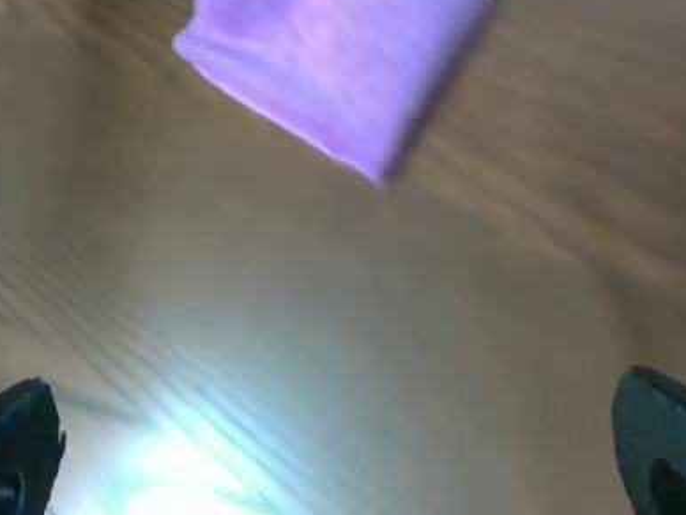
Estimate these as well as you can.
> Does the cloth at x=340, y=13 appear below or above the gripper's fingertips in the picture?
above
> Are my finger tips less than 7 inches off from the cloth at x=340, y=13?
no
